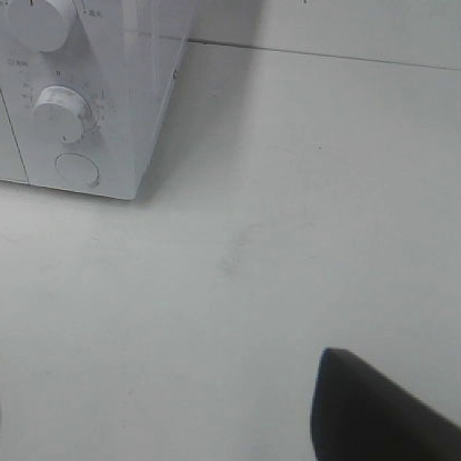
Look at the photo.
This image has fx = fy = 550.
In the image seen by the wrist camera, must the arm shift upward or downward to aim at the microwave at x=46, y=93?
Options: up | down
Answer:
up
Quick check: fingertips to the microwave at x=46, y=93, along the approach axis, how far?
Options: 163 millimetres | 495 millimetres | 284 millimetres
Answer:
284 millimetres
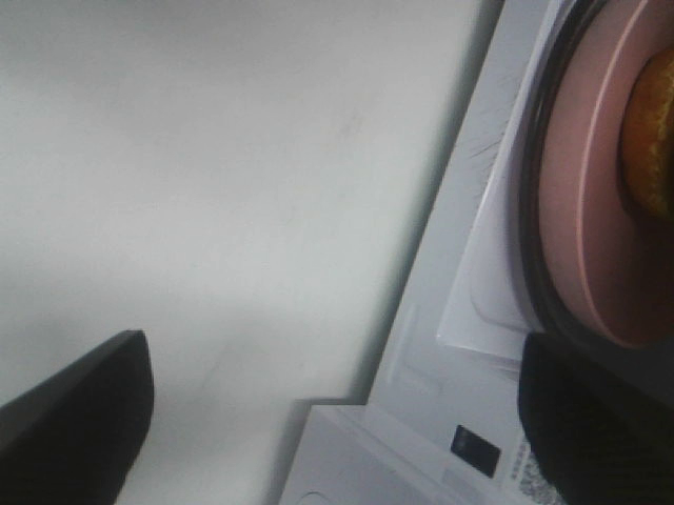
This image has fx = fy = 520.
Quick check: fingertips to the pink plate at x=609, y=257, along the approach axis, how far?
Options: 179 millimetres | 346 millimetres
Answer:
179 millimetres
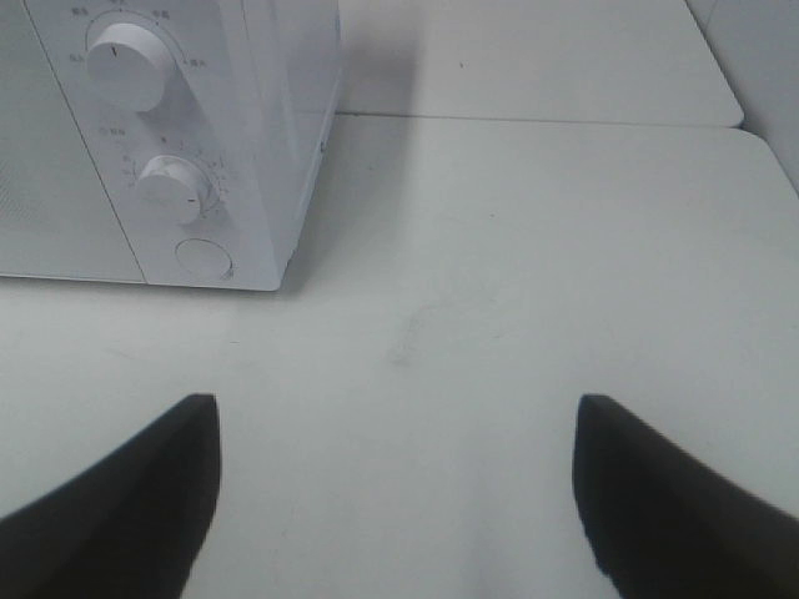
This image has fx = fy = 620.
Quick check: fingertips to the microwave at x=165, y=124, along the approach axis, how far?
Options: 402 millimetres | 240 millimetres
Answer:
240 millimetres
